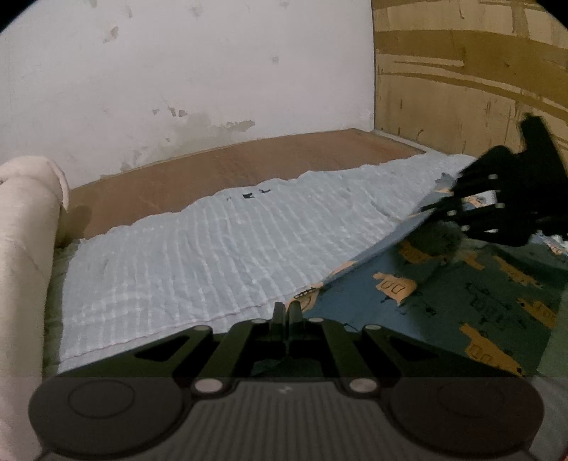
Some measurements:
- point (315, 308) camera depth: 26.8 cm
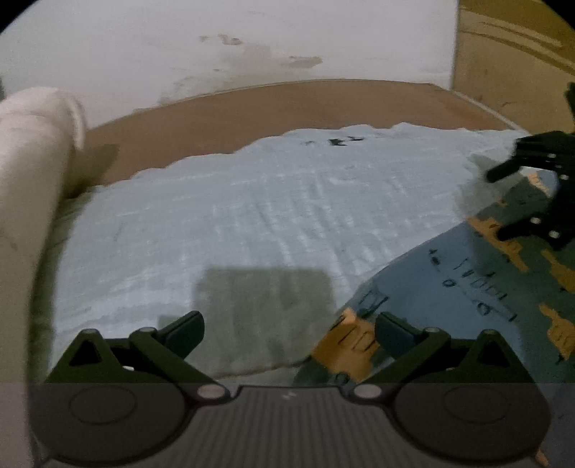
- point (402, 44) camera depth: 88.8 cm
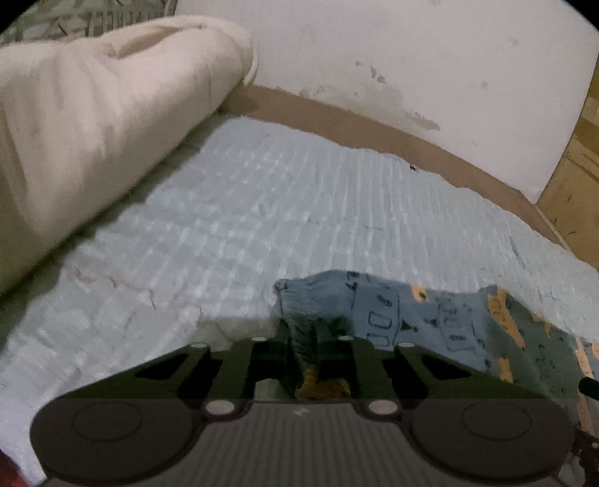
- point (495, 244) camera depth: 39.7 cm
